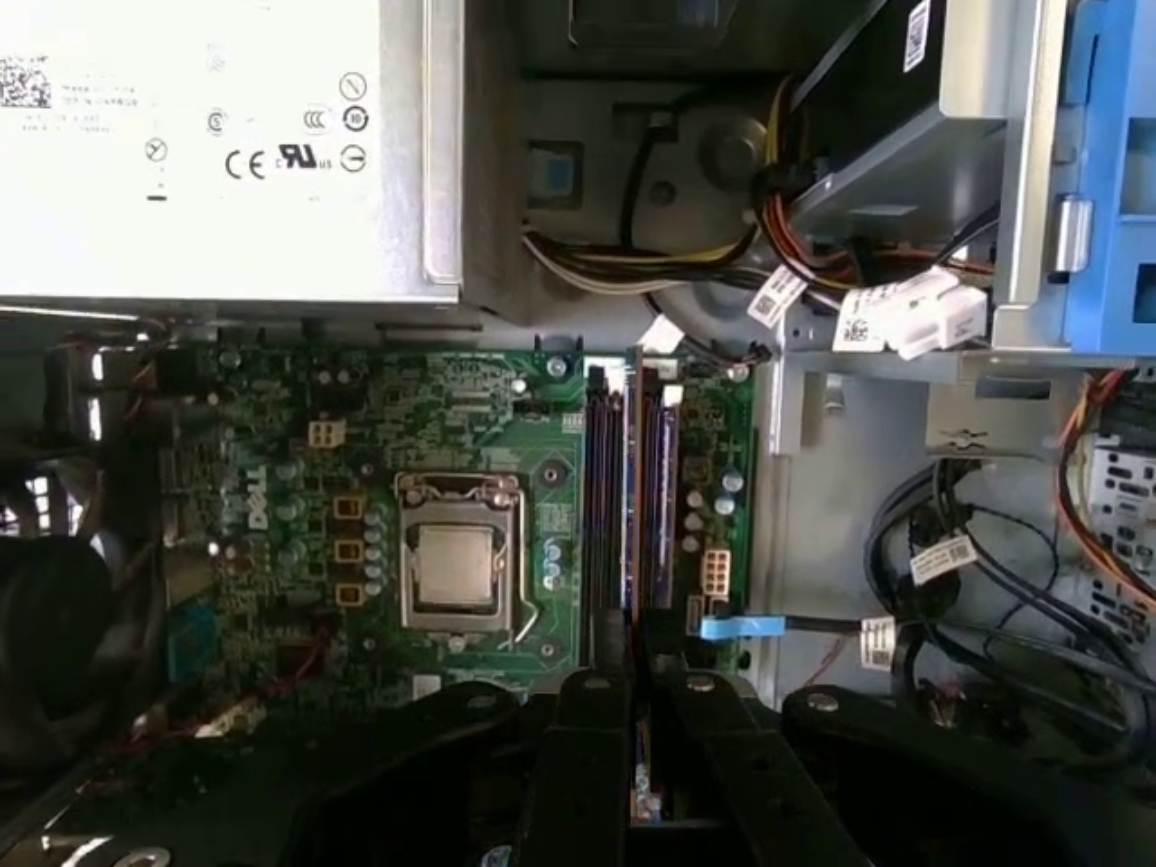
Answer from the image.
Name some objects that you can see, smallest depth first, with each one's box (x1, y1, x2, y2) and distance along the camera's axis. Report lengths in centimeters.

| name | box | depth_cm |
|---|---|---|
| blue SATA connector | [1053, 0, 1156, 356] | 12.8 |
| black optical drive | [795, 0, 948, 172] | 16.1 |
| white cable connector | [876, 280, 988, 359] | 16.5 |
| black fan | [0, 462, 163, 780] | 20.8 |
| black cable bundle | [863, 461, 1156, 773] | 25.2 |
| black cable bundle | [527, 229, 764, 291] | 27.7 |
| square metal CPU | [394, 473, 526, 634] | 29.1 |
| green motherboard | [168, 345, 753, 717] | 29.2 |

